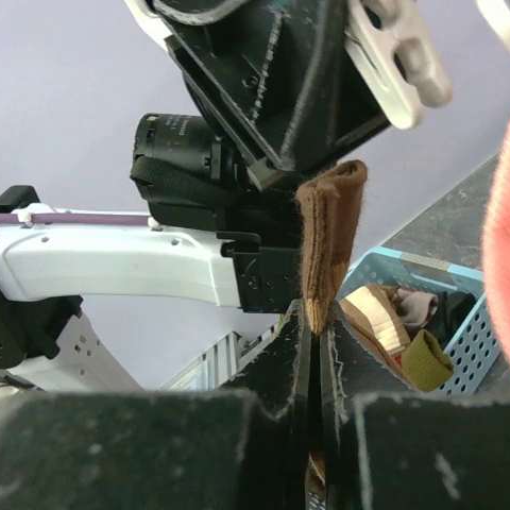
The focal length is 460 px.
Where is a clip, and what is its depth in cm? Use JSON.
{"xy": [389, 47], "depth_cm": 13.8}
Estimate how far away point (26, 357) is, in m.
0.377
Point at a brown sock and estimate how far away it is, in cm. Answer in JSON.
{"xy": [329, 193], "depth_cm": 10.7}
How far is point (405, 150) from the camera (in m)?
0.775
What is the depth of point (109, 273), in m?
0.324
